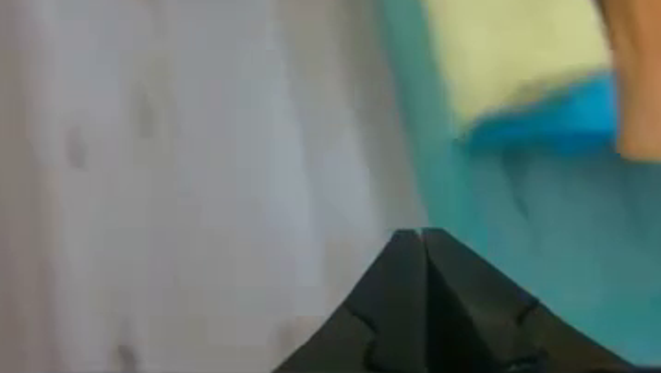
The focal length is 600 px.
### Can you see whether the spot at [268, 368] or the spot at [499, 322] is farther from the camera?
The spot at [268, 368] is deeper.

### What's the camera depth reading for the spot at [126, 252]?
0.224 m.

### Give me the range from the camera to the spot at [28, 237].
That's 0.221 m.

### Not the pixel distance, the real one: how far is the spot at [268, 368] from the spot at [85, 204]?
Close to 0.090 m.

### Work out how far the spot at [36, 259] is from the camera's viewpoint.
0.221 m from the camera.

